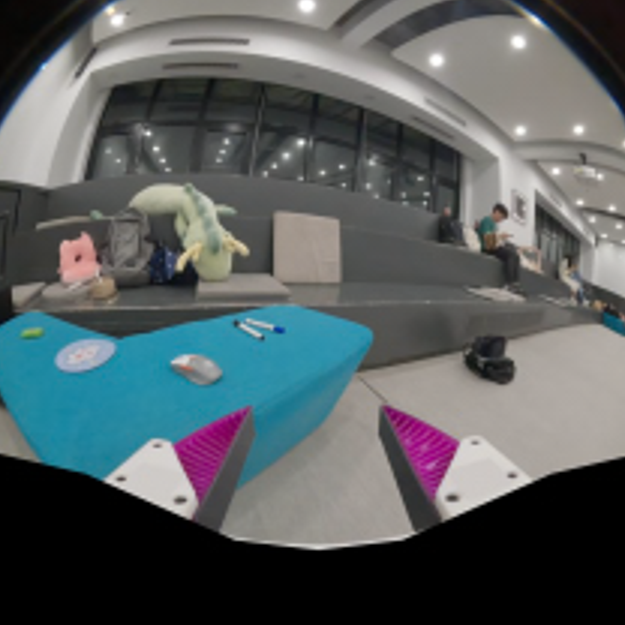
[request] Is it the small rounded grey mouse at <196, 365> or the spot at <304, 482> that's closer to the camera?
[reply] the small rounded grey mouse at <196, 365>
[request] How far off is the smooth turquoise mat at <133, 383> from whoever took this picture?
[reply] 42.5 cm
[request] Need to know the nearer one: the spot at <277, 440> or the spot at <214, 157>.
[reply] the spot at <277, 440>
[request] Please estimate how far the smooth turquoise mat at <133, 383> lies from the small rounded grey mouse at <196, 365>.
[reply] 14.7 cm
